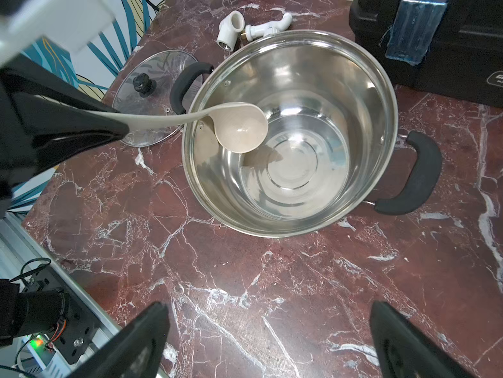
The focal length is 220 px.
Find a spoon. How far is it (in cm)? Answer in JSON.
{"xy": [240, 121], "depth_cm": 33.9}
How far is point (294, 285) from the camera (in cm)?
31.5
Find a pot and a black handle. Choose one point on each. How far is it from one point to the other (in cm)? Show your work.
Pot: at (281, 190), depth ~ 36.0 cm
Black handle: at (415, 193), depth ~ 19.5 cm
Offset in the image plane ~ 11.0 cm
Depth offset = 36.0 - 19.5 = 16.5 cm
Distance = sqrt(offset in the image plane**2 + depth offset**2) = sqrt(11.0**2 + 16.5**2) = 19.8 cm
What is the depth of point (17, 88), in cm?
12.1
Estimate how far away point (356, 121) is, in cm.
29.7
